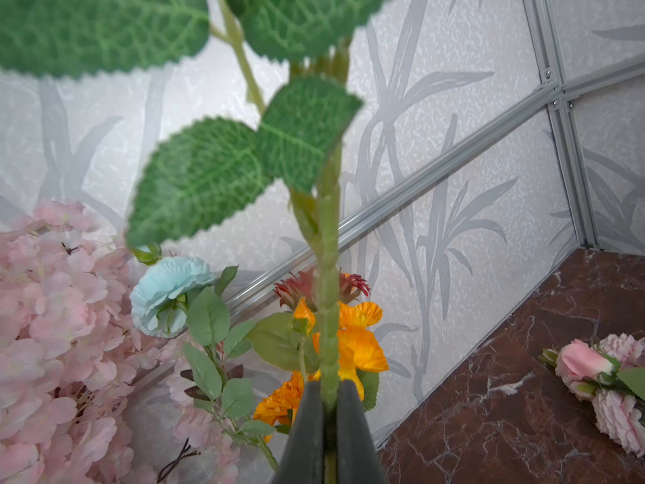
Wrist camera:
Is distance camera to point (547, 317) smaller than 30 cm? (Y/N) N
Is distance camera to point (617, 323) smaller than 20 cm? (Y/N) N
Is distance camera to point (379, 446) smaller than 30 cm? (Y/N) N
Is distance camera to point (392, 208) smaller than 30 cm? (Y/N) N
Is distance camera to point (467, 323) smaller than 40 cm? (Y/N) N
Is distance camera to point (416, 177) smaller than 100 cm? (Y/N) Y
